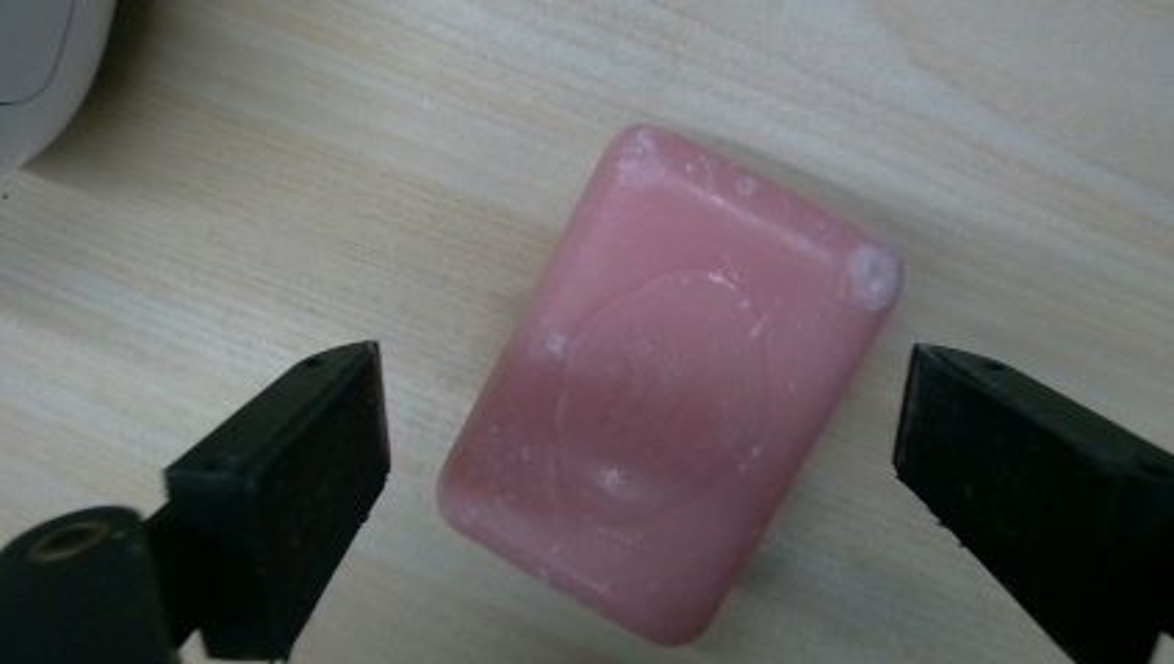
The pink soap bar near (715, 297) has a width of 5 centimetres.
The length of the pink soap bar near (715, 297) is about 7 centimetres.
